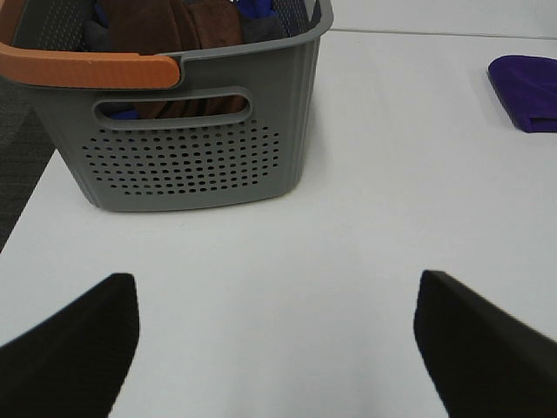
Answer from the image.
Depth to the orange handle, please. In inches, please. 11.6 inches
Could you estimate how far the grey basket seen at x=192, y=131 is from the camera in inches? 13.9 inches
